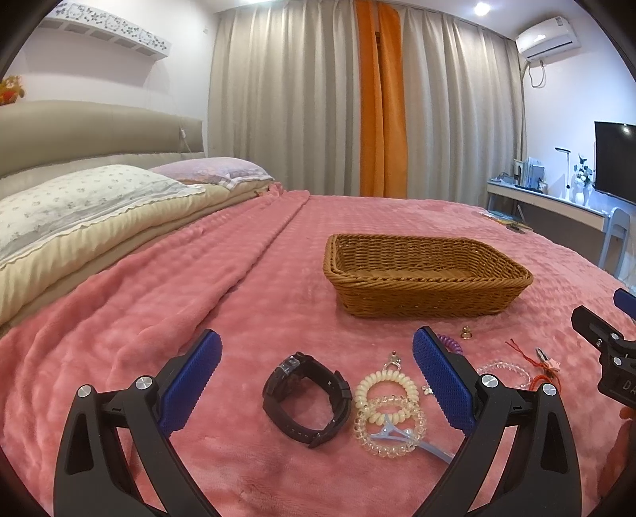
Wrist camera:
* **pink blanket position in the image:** x=198, y=286
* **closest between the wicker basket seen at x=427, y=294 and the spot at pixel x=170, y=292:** the wicker basket seen at x=427, y=294
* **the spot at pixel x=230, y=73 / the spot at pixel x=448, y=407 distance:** 102.3 inches
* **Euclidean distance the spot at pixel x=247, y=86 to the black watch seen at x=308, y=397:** 94.6 inches
